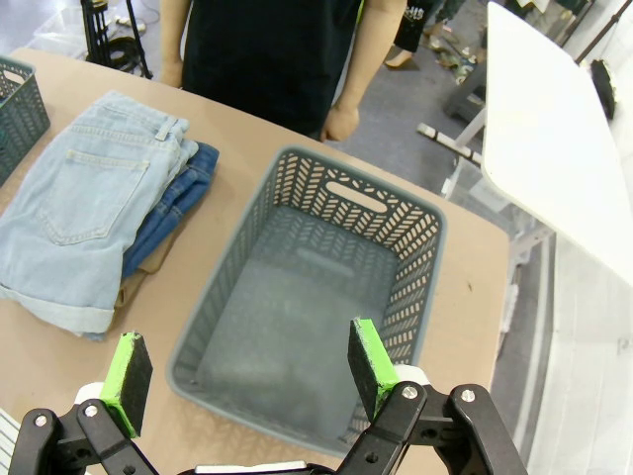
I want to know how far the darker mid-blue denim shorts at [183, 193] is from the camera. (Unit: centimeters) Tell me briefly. About 45.4 centimetres.
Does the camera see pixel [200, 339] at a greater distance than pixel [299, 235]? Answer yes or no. no
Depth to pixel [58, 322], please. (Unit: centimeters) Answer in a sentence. It's roughly 30.9 centimetres from the lens.
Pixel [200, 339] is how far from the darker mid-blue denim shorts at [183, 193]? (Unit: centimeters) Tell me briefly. approx 20.0 centimetres
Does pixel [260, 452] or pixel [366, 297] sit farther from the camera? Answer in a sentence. Pixel [366, 297] is farther.
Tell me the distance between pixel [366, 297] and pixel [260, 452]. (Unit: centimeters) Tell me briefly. Straight line: 24.8 centimetres.
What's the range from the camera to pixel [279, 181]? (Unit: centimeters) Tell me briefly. 45.2 centimetres, roughly.
